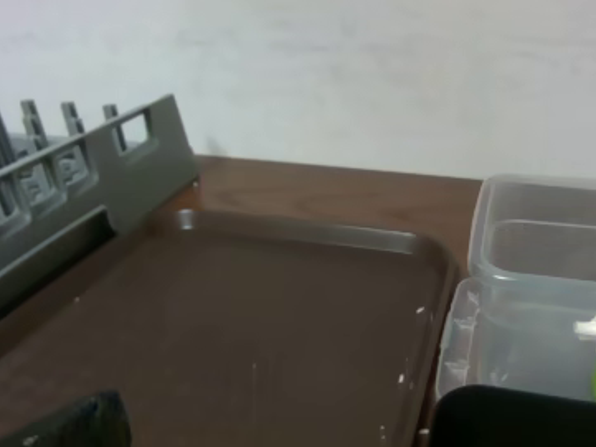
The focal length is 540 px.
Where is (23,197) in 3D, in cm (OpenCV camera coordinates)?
(-20.8, -2.0, 45.2)

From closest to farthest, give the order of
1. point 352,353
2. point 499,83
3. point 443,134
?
1. point 352,353
2. point 499,83
3. point 443,134

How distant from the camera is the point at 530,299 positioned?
255 millimetres

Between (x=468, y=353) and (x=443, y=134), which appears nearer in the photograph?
(x=468, y=353)

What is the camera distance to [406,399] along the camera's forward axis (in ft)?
1.03

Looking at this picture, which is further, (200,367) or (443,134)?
(443,134)

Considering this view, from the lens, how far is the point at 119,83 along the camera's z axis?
730 mm

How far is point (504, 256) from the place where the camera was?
14.24 inches

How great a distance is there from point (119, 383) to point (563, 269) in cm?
30.9

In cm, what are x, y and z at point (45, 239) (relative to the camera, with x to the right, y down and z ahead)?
(-20.0, 1.4, 46.8)

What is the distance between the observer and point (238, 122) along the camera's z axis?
2.247 feet

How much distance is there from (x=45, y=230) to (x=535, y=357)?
0.39m

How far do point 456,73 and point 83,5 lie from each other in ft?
1.50

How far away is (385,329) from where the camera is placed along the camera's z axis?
0.38 m

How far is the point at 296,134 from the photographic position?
2.164ft

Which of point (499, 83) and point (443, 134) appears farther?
point (443, 134)

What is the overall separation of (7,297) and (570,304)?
0.40m

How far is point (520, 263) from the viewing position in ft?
1.20

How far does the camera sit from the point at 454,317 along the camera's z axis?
1.208ft

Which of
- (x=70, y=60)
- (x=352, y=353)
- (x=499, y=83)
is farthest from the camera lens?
(x=70, y=60)

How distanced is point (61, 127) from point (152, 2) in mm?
243

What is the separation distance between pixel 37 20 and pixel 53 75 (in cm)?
6.7

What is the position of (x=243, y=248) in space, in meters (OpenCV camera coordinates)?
(-0.046, 0.022, 0.493)
